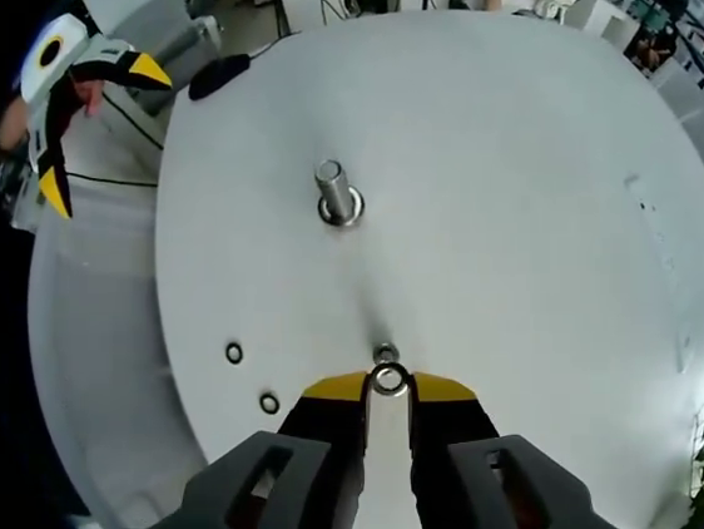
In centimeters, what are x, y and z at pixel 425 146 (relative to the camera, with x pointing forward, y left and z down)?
(22.9, -6.8, -11.3)

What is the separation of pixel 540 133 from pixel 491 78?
4.08 inches

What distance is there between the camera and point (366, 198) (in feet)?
0.731

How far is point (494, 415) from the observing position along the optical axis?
16.5 cm

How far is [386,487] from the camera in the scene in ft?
0.532

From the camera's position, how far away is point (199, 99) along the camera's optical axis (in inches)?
12.09

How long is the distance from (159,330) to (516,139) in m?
0.433

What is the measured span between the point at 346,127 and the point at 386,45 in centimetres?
18.1

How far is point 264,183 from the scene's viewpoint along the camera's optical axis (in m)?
0.242

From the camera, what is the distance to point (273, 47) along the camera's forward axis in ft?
1.042

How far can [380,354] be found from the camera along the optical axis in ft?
0.613

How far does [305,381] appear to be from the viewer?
19.3 cm

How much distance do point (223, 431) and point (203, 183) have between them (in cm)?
25.5

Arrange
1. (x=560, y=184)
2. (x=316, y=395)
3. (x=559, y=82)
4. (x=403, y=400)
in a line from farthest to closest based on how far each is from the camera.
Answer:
(x=559, y=82), (x=560, y=184), (x=403, y=400), (x=316, y=395)

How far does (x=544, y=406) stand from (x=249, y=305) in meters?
0.269

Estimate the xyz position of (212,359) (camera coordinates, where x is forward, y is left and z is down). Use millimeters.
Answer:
(208, 129, 85)

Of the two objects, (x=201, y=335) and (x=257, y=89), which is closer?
(x=201, y=335)

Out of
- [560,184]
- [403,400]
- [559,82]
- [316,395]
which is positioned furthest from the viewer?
[559,82]

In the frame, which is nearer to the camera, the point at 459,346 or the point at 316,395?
the point at 316,395

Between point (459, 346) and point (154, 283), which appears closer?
point (459, 346)

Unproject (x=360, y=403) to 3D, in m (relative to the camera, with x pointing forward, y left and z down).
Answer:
(0.080, -0.002, 0.046)

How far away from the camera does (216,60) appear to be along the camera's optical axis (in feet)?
0.945

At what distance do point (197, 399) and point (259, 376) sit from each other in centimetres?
8.2
